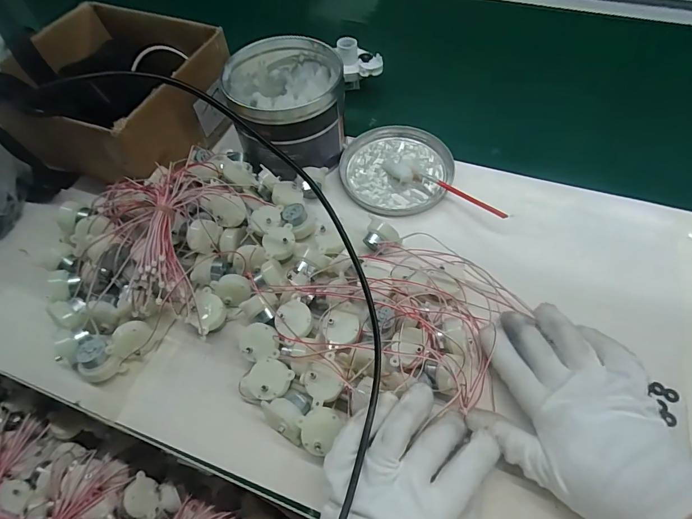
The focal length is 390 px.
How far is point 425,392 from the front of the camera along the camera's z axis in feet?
0.927

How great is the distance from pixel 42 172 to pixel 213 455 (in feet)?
1.349

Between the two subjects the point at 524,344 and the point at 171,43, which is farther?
the point at 171,43

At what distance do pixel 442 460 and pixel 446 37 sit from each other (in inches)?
24.85

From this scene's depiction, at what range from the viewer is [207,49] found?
0.420 m

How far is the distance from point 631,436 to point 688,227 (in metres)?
0.263

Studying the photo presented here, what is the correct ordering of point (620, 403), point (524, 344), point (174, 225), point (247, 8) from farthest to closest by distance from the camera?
point (247, 8)
point (174, 225)
point (524, 344)
point (620, 403)

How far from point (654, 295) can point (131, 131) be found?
514 millimetres

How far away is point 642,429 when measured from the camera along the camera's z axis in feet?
0.836

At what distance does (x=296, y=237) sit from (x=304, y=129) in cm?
11.7

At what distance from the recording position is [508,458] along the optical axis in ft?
0.909

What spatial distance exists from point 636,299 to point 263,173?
1.275 ft

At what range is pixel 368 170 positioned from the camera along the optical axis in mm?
458

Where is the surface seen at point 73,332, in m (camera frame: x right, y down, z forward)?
(-0.240, 0.064, 0.340)

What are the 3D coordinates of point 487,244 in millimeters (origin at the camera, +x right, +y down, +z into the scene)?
(150, -16, 409)

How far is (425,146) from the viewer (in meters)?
0.470

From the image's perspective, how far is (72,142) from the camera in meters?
0.395

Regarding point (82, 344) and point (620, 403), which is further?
point (82, 344)

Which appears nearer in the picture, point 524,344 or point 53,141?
point 524,344

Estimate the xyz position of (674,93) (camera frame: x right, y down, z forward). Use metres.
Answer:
(0.583, -0.294, 0.684)

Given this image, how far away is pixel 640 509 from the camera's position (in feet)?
0.742

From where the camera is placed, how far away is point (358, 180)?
1.480 feet

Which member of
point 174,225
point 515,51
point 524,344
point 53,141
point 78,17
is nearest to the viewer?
point 524,344
